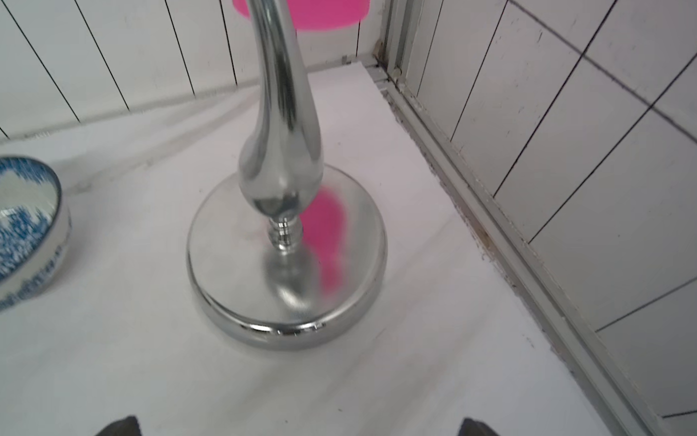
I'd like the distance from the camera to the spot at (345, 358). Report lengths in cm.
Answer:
21.1 cm
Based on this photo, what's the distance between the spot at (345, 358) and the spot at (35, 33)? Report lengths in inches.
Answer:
15.8 in
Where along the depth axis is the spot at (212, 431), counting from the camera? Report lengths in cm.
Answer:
17.8 cm
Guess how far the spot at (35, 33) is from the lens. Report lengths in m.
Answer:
0.300 m
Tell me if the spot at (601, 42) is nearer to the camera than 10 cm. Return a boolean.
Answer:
false
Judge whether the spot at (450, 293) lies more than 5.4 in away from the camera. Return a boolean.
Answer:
true
